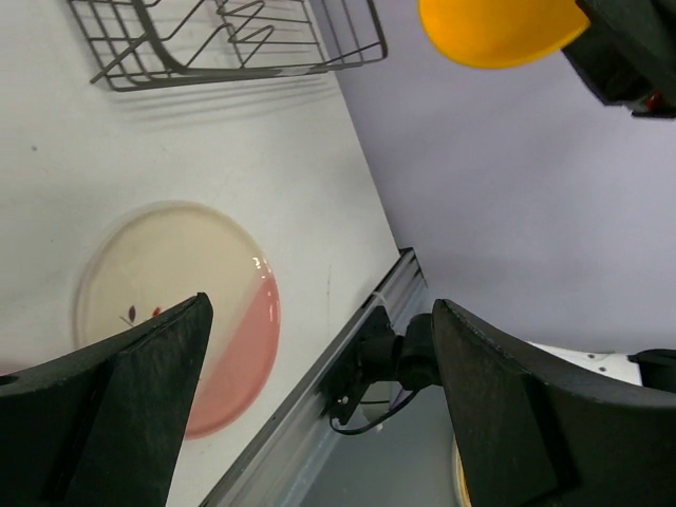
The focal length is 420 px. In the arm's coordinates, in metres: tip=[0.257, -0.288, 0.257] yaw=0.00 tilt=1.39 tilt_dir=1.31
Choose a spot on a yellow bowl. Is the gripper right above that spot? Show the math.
Yellow bowl: at (487, 34)
Spot straight below the gripper: (39, 353)
Error right in the image ≈ 0.099 m
Error up in the image ≈ 0.195 m
Image right, in the arm's axes = (cos(yaw), sin(yaw)) = (cos(0.00), sin(0.00)) = (1.000, 0.000)
Image up, in the arm's axes = (-sin(yaw), cos(yaw)) = (0.000, 1.000)
Move = error right · image right + error up · image up = 0.099 · (1.000, 0.000) + 0.195 · (0.000, 1.000) = (0.099, 0.195) m
Target = tip + move = (0.257, -0.288) + (0.099, 0.195) = (0.356, -0.093) m
Distance to move = √(0.099² + 0.195²) = 0.219 m
Lined up (within 0.02 m)? 0.219 ≥ 0.02, so no
